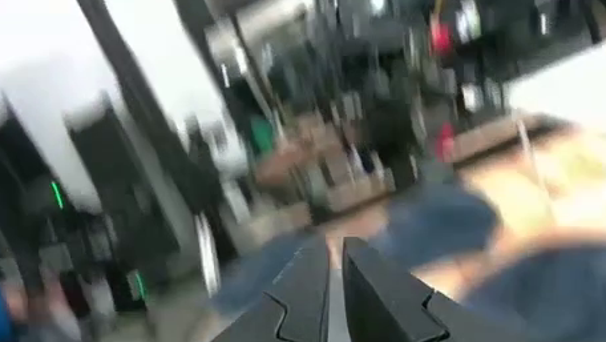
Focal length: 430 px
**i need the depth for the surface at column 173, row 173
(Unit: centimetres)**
80.2

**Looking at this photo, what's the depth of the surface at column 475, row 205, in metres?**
0.532

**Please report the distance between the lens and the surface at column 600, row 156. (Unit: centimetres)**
60.5

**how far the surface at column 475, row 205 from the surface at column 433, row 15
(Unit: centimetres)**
329.7

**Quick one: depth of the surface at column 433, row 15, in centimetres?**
346.6

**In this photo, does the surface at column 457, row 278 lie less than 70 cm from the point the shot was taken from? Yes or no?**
Yes

